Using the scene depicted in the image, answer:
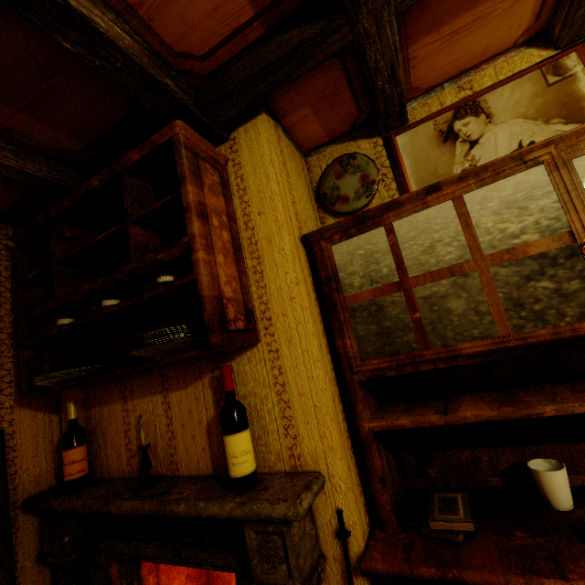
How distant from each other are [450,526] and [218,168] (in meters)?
1.72

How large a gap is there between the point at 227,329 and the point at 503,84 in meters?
1.79

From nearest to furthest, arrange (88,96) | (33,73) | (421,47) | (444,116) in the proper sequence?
1. (33,73)
2. (88,96)
3. (421,47)
4. (444,116)

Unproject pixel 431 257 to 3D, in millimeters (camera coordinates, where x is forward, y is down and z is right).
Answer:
(1104, -133, 526)

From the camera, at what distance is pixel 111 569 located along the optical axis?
4.92 feet

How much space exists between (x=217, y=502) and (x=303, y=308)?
79 cm

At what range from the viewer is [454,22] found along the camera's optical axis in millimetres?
1277

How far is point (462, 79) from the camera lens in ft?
5.13

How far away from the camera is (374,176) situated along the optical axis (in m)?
1.69

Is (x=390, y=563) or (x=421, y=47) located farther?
(x=421, y=47)

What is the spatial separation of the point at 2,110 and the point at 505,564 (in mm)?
2456

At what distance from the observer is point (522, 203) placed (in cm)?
98

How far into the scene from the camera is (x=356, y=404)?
1.21 m

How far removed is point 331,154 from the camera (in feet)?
6.08

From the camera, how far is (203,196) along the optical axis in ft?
4.03

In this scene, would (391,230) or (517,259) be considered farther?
(391,230)

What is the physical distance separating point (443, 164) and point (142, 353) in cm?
172

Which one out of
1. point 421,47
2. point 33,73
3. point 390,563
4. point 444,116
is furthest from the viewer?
point 444,116

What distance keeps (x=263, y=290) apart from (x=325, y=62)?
3.52 ft

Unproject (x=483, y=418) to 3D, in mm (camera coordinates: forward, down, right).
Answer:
(1018, 437, 663)

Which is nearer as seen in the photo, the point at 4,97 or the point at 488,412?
the point at 488,412

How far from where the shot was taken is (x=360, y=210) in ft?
5.71

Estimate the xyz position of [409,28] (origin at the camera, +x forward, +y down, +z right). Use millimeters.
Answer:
(1263, -1138, 507)
